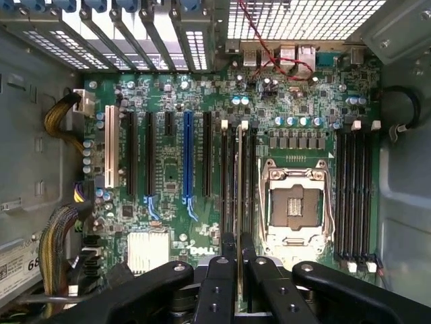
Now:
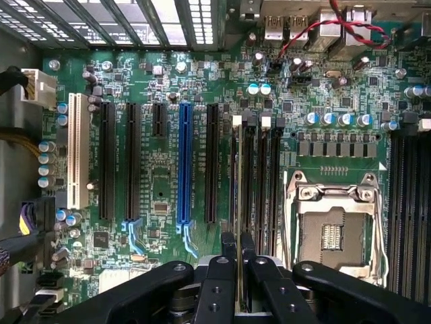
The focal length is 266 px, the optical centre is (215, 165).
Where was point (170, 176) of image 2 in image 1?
[177, 164]
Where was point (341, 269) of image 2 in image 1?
[302, 230]
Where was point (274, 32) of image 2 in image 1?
[250, 60]
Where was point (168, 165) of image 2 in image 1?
[175, 156]
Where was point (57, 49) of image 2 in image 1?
[94, 73]
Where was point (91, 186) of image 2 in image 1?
[122, 171]
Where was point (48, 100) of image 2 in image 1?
[90, 111]
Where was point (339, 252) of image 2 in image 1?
[300, 218]
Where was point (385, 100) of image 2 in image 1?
[332, 107]
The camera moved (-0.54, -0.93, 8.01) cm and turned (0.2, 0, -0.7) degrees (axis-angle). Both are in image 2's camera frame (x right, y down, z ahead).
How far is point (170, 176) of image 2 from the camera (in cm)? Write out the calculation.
Match in image 1: (177, 164)
Lens distortion: small
Without the rotation = (177, 164) rotated by (-0.2, 0, 0.7) degrees = (177, 164)
Parallax in y = 164 - 176 = -12 px
Pixels from centre = 164 - 165 = -1 px
Depth = (focal length · move down - pixels from centre · move ahead) / parallax = (266 · (-0.93) - (-1) · 8.01) / (-12) = (-247.38 - (-8.01)) / (-12) = -239.37 / (-12) = 19.9 cm
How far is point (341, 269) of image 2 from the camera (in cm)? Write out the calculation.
Match in image 1: (302, 230)
Lens distortion: small
Without the rotation = (302, 230) rotated by (-0.2, 0, 0.7) degrees = (301, 232)
Parallax in x = 301 - 341 = -40 px
Pixels from centre = 301 - 215 = 86 px
Depth = (focal length · move right - pixels from centre · move ahead) / parallax = (266 · (-0.54) - 86 · 8.01) / (-40) = (-143.64 - 688.86) / (-40) = -832.5 / (-40) = 20.8 cm
